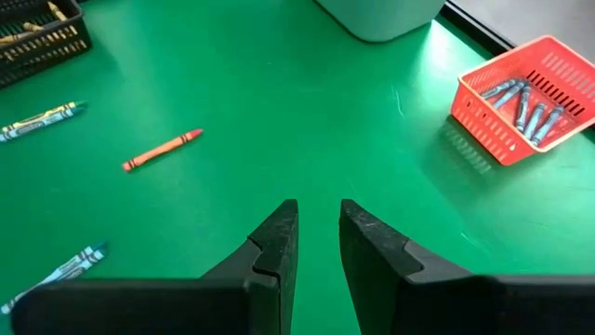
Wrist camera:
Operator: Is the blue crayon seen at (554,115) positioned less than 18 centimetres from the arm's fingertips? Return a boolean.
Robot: false
